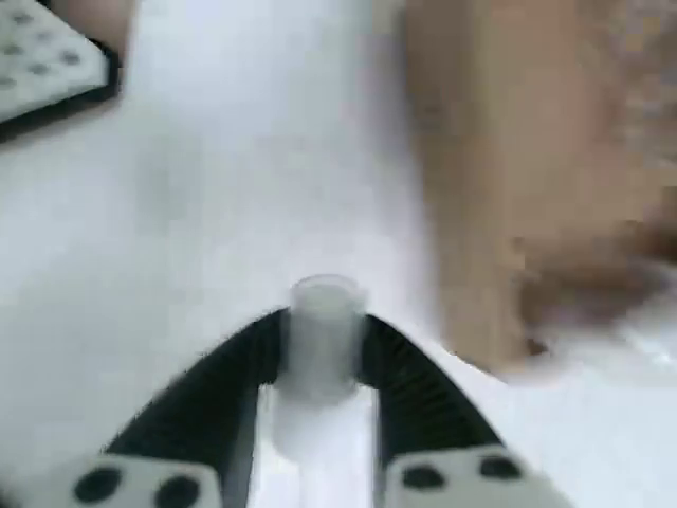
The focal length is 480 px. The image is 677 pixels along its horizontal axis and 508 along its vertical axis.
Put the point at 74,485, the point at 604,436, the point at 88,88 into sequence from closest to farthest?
the point at 74,485 < the point at 88,88 < the point at 604,436

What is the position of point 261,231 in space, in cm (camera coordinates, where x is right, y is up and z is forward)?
(-2.9, 0.7, 20.0)

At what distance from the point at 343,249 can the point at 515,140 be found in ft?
0.325

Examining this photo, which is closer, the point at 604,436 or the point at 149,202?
the point at 149,202

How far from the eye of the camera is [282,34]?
0.193 meters

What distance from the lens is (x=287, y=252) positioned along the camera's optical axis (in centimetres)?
20.4

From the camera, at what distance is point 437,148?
0.209 m

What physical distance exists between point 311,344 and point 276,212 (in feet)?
0.293

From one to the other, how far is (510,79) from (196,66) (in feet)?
0.461

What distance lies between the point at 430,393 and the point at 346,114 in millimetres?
139

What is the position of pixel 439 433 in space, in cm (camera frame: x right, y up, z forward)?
(1.9, -3.3, 8.7)

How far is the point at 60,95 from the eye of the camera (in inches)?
6.47

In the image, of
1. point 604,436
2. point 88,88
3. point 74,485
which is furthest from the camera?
point 604,436

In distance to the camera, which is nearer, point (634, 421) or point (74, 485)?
point (74, 485)

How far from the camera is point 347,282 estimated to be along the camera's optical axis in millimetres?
214

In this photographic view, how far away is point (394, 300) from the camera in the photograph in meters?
0.223

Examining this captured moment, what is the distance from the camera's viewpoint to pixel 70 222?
17.5cm

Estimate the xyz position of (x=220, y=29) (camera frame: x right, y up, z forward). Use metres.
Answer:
(-0.043, 0.085, 0.186)

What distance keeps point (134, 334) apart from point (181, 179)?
6.3 centimetres

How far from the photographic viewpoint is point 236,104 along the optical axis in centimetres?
19.0

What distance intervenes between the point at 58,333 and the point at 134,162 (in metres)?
0.069

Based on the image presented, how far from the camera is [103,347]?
0.599 feet
